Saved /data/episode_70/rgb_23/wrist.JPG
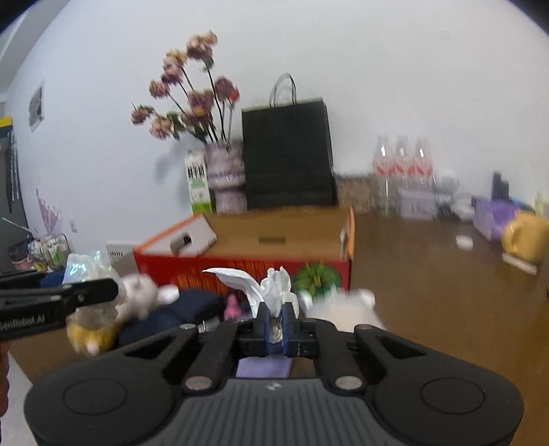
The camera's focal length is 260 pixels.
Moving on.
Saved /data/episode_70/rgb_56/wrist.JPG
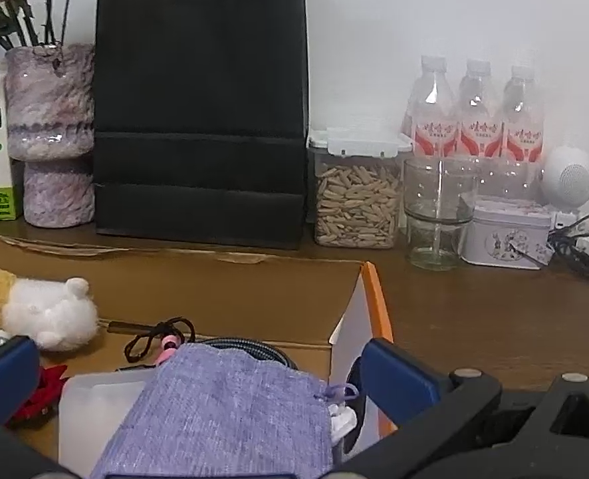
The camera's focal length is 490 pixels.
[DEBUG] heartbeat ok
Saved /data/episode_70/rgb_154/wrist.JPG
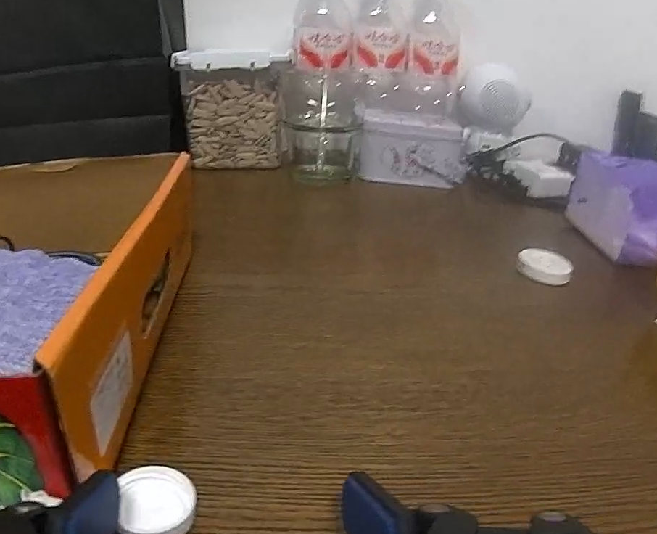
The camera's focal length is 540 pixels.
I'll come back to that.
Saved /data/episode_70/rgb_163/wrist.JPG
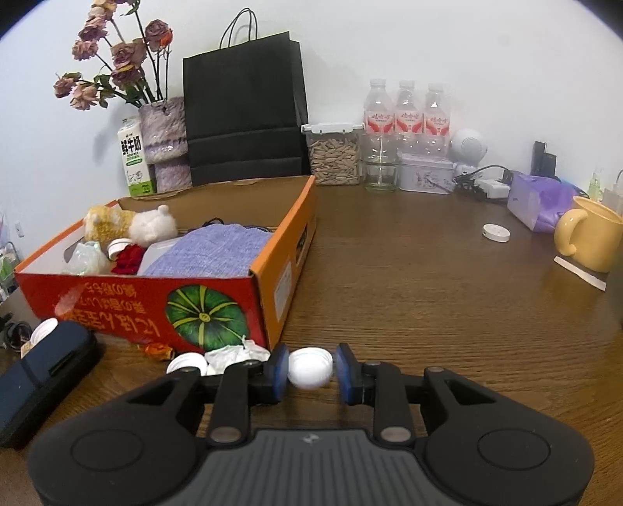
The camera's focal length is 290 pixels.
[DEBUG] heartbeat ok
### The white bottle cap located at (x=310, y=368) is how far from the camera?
0.120 m.

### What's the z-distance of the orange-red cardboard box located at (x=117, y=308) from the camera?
0.184 m.

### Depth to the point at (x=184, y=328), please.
0.182 m.

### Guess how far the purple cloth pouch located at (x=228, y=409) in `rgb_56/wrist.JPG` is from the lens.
0.230 m.

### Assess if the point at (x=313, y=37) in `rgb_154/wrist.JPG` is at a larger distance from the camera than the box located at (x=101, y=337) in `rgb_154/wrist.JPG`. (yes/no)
Yes.

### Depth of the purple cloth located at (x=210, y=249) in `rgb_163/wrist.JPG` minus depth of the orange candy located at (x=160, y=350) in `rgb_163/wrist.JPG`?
0.053 m.

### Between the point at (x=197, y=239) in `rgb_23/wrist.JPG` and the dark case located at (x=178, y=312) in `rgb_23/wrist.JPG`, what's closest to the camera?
The dark case located at (x=178, y=312) in `rgb_23/wrist.JPG`.

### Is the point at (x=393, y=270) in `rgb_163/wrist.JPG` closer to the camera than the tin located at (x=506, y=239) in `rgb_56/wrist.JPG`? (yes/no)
Yes.

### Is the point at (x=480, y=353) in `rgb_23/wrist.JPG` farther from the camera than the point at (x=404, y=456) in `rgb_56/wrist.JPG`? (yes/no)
Yes.

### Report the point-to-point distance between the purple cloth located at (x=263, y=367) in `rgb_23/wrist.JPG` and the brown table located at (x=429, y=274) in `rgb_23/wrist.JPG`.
0.292 m.

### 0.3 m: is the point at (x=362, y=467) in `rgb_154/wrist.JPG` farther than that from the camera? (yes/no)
No.

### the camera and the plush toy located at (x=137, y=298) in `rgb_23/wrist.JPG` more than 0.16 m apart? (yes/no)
Yes.

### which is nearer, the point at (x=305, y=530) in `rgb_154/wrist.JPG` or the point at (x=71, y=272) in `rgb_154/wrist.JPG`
The point at (x=305, y=530) in `rgb_154/wrist.JPG`.

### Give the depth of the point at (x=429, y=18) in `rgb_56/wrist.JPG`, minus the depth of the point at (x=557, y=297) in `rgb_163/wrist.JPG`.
0.365 m.

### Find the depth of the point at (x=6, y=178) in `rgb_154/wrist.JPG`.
0.317 m.

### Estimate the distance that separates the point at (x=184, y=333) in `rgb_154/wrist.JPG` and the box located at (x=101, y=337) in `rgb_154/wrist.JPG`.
0.111 m.

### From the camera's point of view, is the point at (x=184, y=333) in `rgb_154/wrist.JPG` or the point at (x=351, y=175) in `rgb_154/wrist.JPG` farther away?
The point at (x=351, y=175) in `rgb_154/wrist.JPG`.

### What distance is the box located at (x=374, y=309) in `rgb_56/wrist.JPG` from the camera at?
0.278 m.

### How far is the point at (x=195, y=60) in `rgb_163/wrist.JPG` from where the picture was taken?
0.448 m.

